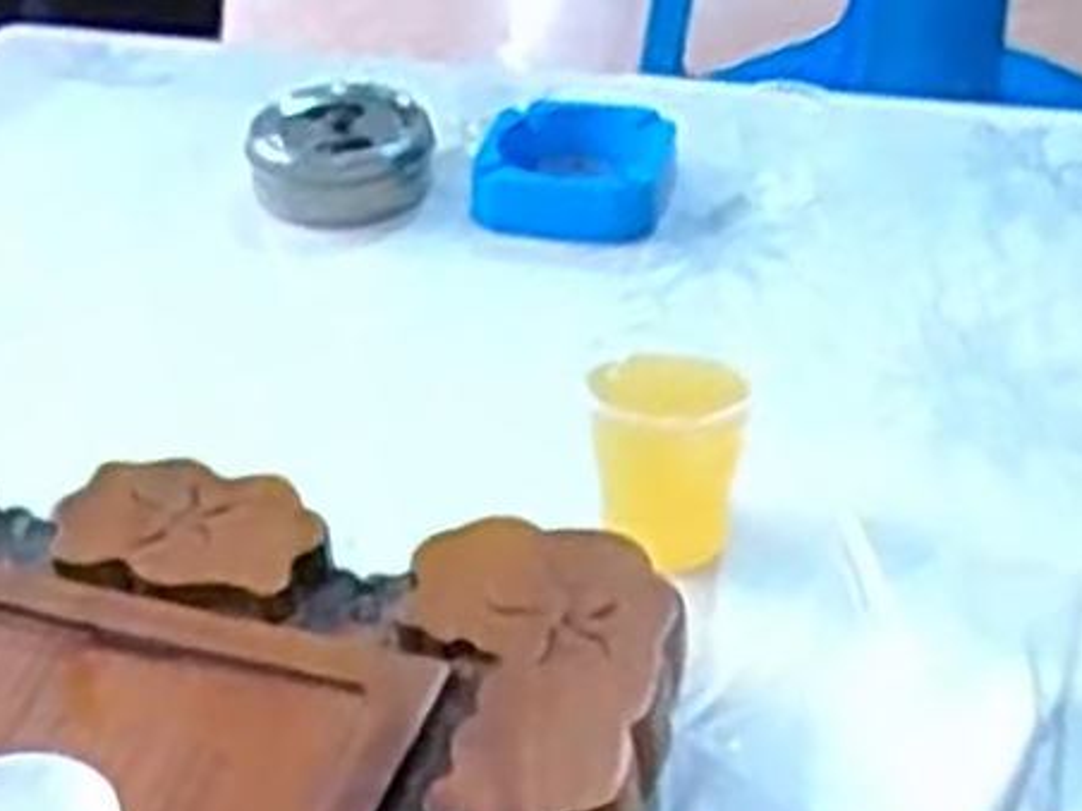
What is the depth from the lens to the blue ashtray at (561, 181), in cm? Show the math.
Opposite edges: (471, 172), (675, 172)
Real span across the line of sight ~ 10.4 cm
Apparent span = 675 - 471 = 204 px
Focal length ~ 1870 px
Depth = focal length * real span / apparent span = 1870 * 10.4 / 204 = 95.3 cm
